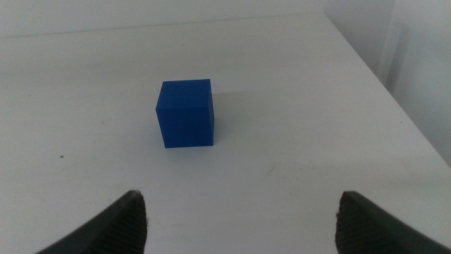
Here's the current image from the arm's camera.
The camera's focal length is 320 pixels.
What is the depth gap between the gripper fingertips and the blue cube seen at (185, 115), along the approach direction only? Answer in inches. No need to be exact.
7 inches
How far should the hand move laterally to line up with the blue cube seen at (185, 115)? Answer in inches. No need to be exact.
left: 2 inches
